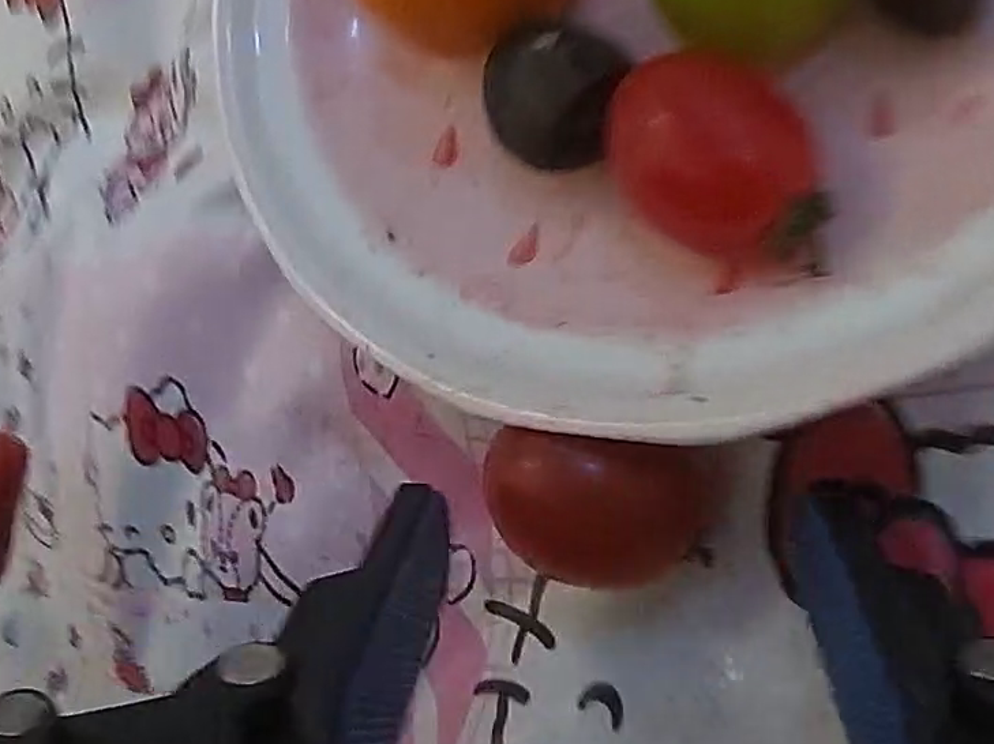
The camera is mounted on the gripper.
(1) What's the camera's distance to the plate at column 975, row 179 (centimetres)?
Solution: 11.0 cm
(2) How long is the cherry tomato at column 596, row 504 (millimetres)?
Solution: 35 mm
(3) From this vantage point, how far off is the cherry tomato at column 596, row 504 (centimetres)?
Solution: 11.7 cm
